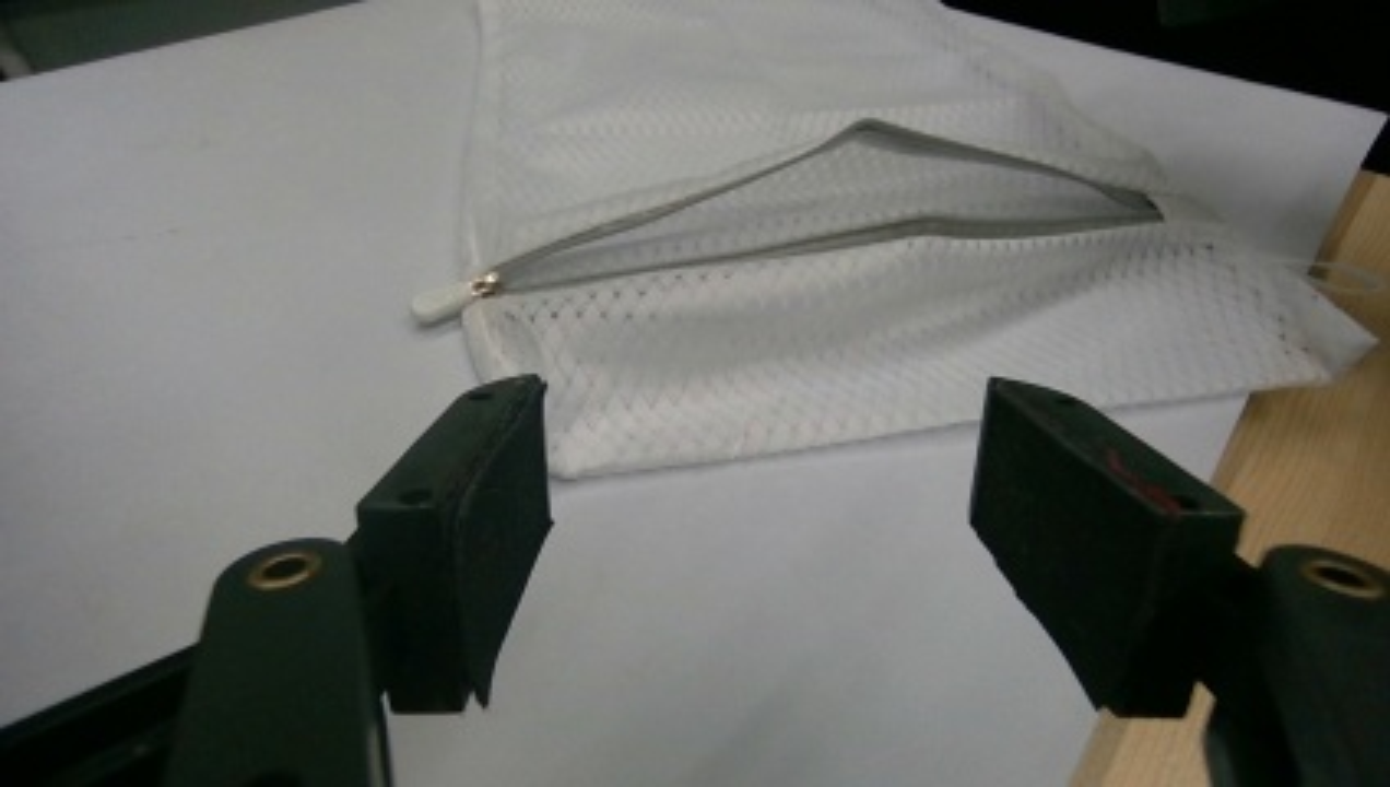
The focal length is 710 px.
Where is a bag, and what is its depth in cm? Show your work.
Pixel: (814, 221)
Edges: (463, 237), (1234, 237)
Span in the image = 1234 - 463 = 771 px
Real span ≈ 29.5 cm
Depth = focal length · real span / span in the image = 710 · 29.5 / 771 = 27.2 cm
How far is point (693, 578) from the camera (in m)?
0.168
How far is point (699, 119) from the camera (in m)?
0.331
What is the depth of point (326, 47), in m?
0.383
